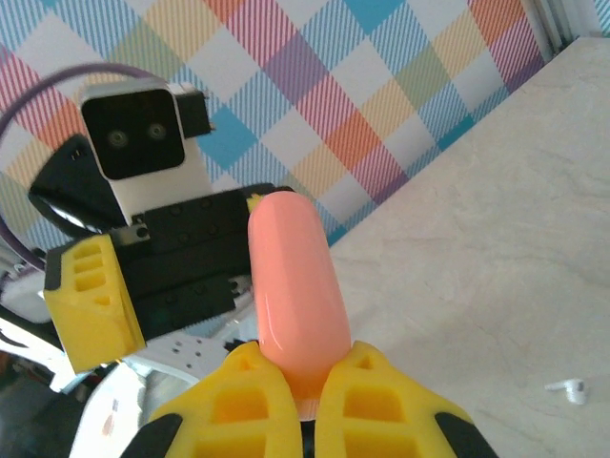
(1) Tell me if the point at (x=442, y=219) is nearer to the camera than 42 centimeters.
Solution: no
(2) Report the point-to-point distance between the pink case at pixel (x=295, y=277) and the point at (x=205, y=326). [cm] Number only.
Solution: 82.8
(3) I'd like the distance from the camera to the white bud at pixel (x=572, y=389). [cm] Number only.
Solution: 35.1
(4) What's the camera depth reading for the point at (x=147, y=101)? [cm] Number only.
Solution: 17.1
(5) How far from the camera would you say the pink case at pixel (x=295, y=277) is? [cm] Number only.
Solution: 8.7
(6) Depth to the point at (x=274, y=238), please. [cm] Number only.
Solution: 9.5
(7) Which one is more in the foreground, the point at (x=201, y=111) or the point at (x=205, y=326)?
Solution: point at (x=201, y=111)
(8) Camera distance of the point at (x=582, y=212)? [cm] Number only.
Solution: 46.5
